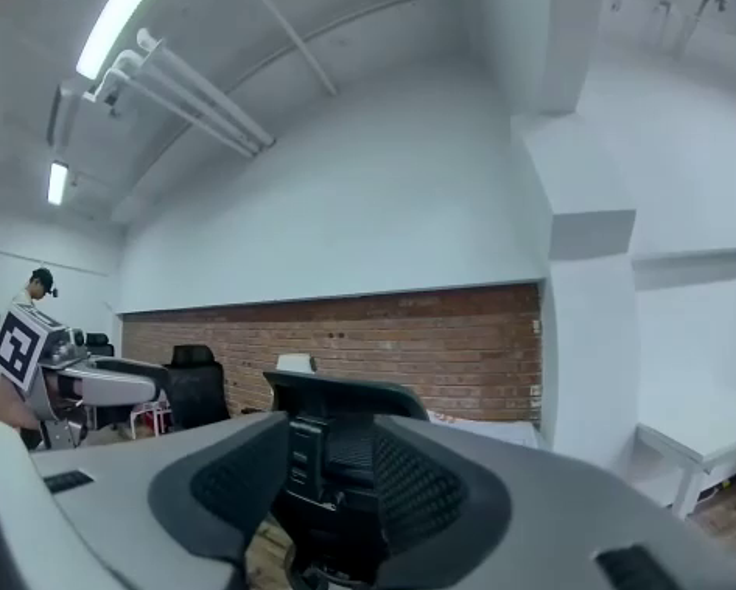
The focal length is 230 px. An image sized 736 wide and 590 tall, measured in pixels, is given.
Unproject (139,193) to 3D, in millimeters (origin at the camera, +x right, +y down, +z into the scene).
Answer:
(-2920, -1337, 2060)

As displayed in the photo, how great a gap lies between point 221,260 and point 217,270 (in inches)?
3.38

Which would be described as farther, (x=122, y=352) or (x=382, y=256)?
(x=122, y=352)

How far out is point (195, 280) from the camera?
168.6 centimetres

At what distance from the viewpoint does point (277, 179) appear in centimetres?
147.6

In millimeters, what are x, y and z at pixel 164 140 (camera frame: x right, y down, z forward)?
(-1988, -1568, 1566)

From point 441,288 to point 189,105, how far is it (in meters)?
2.12

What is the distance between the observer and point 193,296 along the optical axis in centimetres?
167.0

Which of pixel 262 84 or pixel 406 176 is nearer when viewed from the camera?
pixel 406 176

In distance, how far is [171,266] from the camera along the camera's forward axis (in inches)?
73.83

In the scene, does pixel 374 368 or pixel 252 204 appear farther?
pixel 252 204

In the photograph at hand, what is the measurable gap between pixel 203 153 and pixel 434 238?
237.4 centimetres

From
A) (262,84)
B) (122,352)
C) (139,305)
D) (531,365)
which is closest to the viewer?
(531,365)

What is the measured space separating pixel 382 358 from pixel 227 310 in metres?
1.27

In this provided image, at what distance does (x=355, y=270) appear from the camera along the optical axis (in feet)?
3.94

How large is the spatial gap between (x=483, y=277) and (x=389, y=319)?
0.50m

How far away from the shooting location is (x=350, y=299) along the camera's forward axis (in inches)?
51.82

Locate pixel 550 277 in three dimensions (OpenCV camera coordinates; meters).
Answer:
(0.751, -0.068, 0.858)

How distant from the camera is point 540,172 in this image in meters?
0.77

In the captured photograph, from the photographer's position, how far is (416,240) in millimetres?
1113

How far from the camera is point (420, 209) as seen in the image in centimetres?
112.0

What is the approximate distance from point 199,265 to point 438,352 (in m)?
1.93

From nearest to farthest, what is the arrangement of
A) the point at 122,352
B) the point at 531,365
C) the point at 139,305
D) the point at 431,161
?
the point at 531,365 → the point at 431,161 → the point at 139,305 → the point at 122,352
